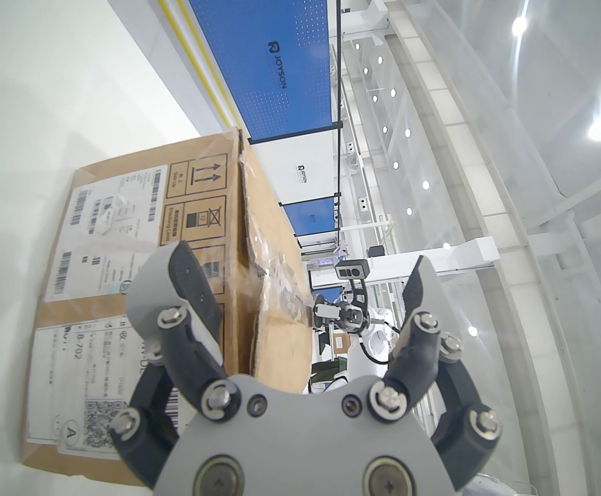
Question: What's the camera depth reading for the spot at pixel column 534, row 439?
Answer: 3.84 meters

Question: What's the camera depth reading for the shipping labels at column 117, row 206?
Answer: 0.16 meters

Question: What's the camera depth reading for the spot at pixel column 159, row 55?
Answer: 1.25 meters

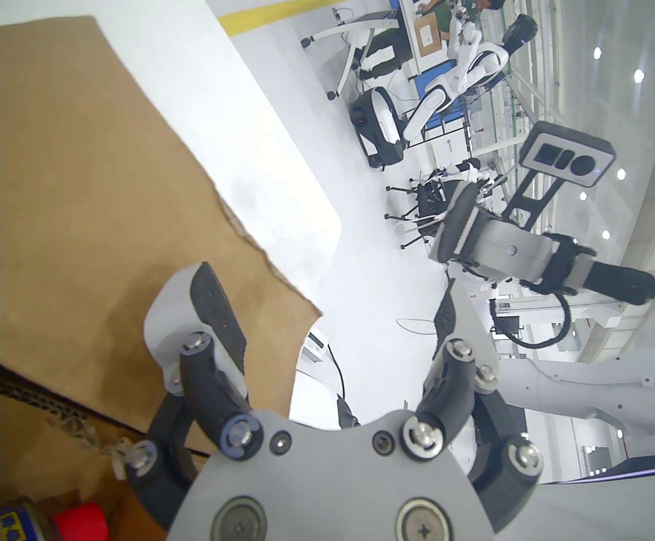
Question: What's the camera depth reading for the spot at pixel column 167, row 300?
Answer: 0.09 meters

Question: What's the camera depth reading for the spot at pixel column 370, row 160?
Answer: 2.51 meters

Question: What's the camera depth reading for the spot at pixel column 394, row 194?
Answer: 3.04 meters

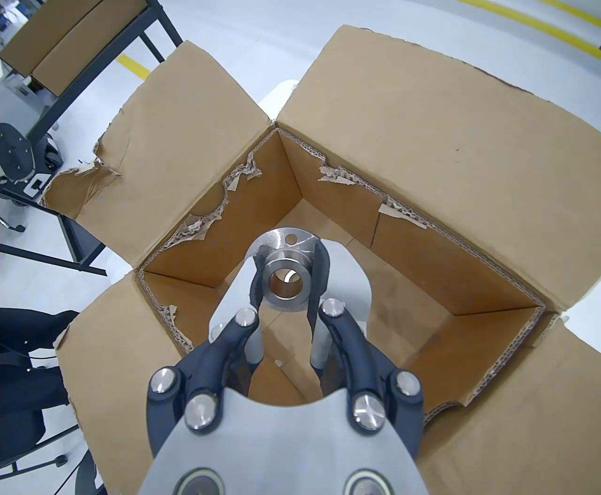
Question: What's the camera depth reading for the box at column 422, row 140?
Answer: 0.19 meters

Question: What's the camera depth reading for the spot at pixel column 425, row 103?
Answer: 0.20 meters

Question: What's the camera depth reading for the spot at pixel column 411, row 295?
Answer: 0.31 meters

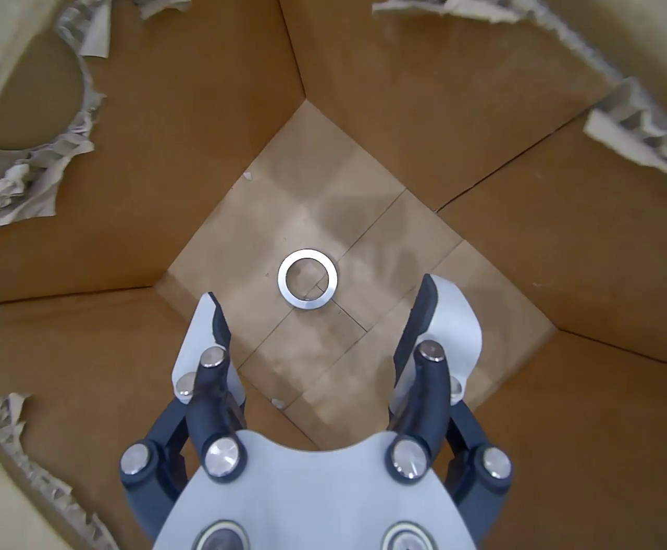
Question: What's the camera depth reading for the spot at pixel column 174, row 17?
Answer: 0.10 meters

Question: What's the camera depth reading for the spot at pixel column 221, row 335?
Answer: 0.10 meters

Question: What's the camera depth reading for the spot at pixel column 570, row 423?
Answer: 0.14 meters

